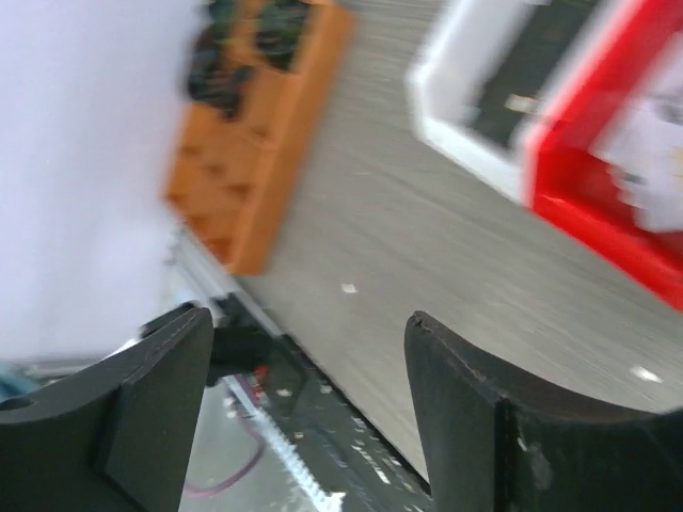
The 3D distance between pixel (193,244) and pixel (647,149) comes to 654 mm.
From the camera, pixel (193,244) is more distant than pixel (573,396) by 699 mm.
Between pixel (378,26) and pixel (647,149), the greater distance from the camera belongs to pixel (378,26).
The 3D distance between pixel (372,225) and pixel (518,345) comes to 191 mm.
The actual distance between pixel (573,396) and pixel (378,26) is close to 517 mm.
